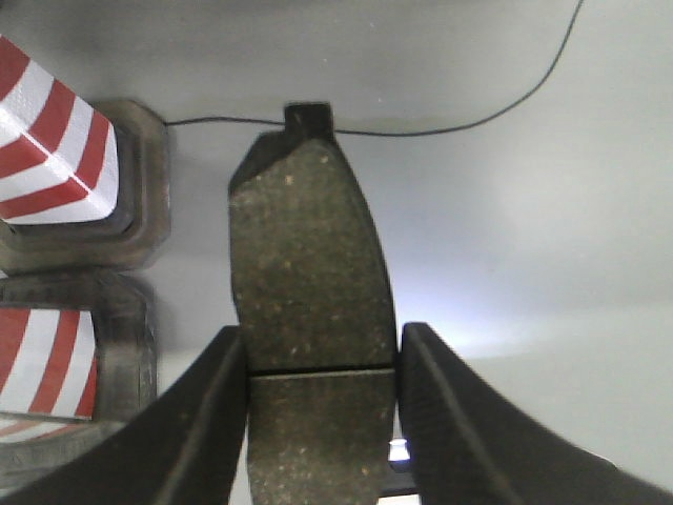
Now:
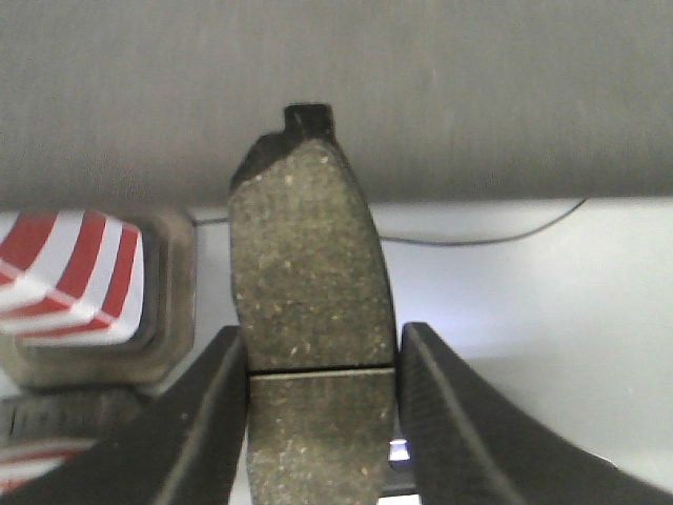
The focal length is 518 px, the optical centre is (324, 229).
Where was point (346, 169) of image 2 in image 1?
moved
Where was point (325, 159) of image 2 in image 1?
moved
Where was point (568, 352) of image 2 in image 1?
[547, 256]
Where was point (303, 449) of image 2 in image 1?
moved
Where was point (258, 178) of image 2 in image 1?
moved
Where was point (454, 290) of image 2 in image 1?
[435, 210]
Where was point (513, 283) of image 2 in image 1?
[491, 197]
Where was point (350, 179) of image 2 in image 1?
moved
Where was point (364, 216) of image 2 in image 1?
moved
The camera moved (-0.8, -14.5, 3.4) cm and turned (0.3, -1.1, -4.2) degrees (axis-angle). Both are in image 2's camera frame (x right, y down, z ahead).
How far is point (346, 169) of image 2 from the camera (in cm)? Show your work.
Same point in image 1: it moved, so can't triangulate
Depth by eye ≈ 11.4 cm
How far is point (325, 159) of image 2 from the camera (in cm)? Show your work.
Same point in image 1: it moved, so can't triangulate
Depth by eye ≈ 11.2 cm
